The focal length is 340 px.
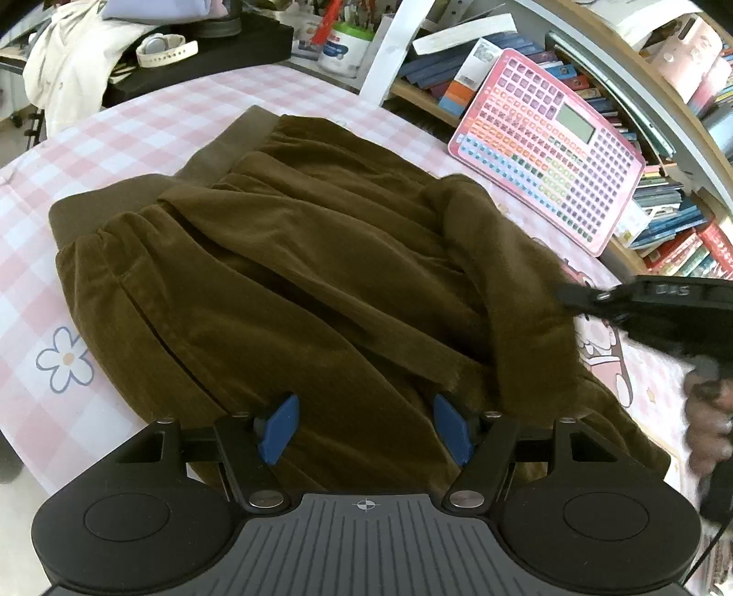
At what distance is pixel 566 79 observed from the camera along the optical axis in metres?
0.397

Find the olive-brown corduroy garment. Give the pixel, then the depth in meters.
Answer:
(275, 284), 0.165 meters

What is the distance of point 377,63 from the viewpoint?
430 mm

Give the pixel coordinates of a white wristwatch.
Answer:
(165, 46)

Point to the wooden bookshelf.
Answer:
(664, 115)

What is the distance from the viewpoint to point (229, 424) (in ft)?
0.288

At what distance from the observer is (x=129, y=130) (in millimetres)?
237

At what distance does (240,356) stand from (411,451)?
8.9 cm

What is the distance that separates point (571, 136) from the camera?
16.18 inches

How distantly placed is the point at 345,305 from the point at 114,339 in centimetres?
11.2

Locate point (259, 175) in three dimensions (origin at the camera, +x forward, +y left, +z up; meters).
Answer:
(0.220, 0.076, 0.100)

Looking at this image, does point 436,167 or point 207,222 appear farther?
point 436,167

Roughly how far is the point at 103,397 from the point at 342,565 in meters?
0.150

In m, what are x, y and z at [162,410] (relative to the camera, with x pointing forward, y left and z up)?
(0.122, 0.086, -0.039)

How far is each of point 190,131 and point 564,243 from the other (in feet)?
1.673

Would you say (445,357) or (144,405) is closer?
(144,405)

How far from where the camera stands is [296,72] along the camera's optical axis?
46.5cm

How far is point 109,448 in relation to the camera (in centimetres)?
11.6

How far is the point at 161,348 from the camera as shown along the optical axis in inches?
5.24

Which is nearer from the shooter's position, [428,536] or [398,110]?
[428,536]

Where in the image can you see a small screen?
(576, 123)

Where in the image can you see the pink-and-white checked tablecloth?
(92,138)
